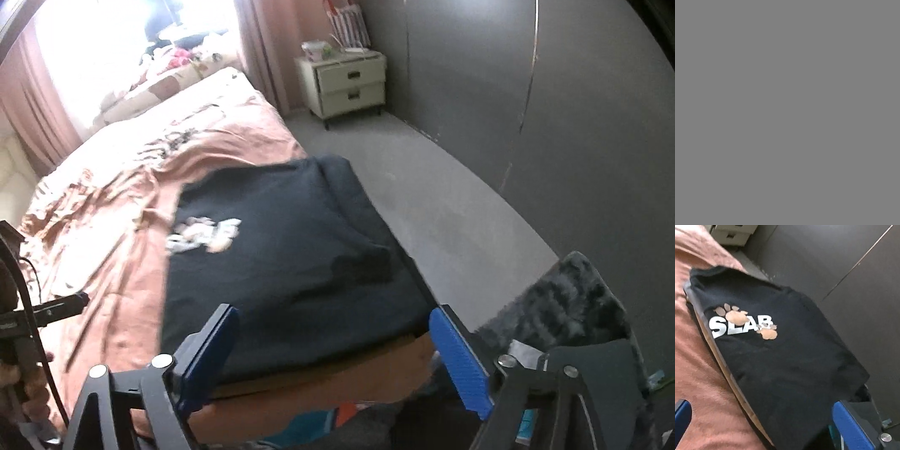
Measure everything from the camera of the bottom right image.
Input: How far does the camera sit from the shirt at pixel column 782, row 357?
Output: Approx. 262 millimetres.
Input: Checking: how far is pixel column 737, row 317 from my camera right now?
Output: Approx. 266 millimetres.
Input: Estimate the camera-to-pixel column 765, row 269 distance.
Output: Approx. 1408 millimetres.
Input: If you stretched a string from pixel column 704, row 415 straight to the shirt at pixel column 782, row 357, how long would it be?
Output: Approx. 148 millimetres.
